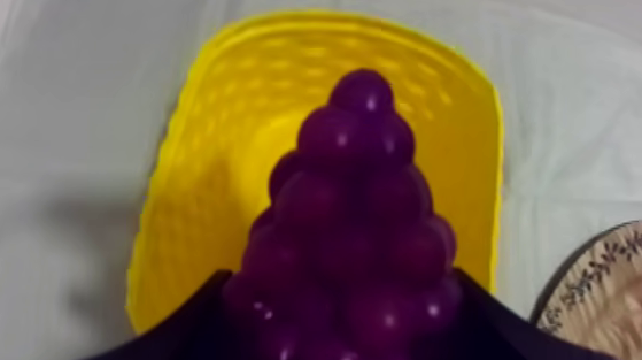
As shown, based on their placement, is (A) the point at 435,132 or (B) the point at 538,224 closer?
(A) the point at 435,132

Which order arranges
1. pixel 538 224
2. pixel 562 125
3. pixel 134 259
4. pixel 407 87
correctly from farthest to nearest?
pixel 562 125, pixel 538 224, pixel 407 87, pixel 134 259

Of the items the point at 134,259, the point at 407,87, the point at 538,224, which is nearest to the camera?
the point at 134,259

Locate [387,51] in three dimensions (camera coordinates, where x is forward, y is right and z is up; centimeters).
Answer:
(29.3, 4.5, 8.8)

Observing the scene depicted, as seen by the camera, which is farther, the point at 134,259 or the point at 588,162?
the point at 588,162

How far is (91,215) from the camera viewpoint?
13.31 inches

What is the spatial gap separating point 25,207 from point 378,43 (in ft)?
1.085

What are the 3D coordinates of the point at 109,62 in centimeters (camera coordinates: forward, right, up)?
(38.5, -20.4, 11.4)

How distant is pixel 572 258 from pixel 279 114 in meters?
0.282

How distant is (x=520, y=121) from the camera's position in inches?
14.92

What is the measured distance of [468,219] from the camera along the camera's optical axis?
0.259 m

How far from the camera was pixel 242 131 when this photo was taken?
0.342m

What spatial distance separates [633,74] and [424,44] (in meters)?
0.321

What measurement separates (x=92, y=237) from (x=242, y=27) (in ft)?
0.693

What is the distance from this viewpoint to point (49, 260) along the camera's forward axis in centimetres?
32.4

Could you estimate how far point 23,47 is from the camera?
391 millimetres

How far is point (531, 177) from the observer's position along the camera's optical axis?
36.2cm

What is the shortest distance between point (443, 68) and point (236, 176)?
172 millimetres

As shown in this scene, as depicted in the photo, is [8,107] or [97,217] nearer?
[97,217]

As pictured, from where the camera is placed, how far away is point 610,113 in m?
0.388

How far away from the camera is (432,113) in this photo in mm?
319

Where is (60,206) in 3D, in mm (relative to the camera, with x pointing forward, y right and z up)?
(339, -228, -21)

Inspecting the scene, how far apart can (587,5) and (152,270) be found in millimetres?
523
